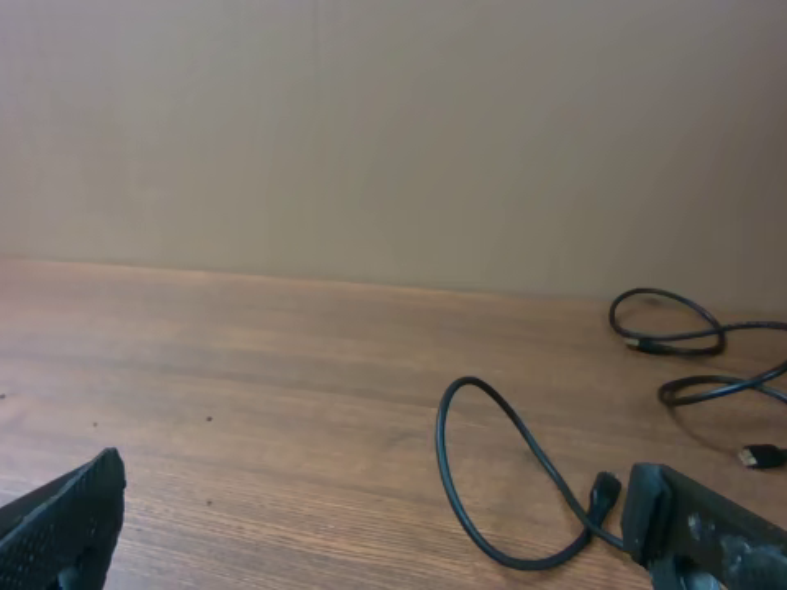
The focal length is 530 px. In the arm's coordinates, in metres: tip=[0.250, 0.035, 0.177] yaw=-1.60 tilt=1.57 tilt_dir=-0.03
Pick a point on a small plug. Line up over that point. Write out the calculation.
Small plug: at (759, 456)
Going straight down, the gripper lands: below the picture
Error right in the picture ≈ 0.256 m
Error up in the picture ≈ 0.211 m
Picture right, in the arm's axes = (cos(yaw), sin(yaw)) = (cos(-1.60), sin(-1.60)) = (-0.029, -1.000)
Picture up, in the arm's axes = (-sin(yaw), cos(yaw)) = (1.000, -0.029)
Move = error right × picture right + error up × picture up = 0.256 × (-0.029, -1.000) + 0.211 × (1.000, -0.029) = (0.204, -0.262) m
New position = tip + move = (0.250, 0.035) + (0.204, -0.262) = (0.454, -0.227) m
Length of the move = √(0.204² + (-0.262)²) = 0.332 m
Already lined up (within 0.02 m)? 0.332 ≥ 0.02, so no
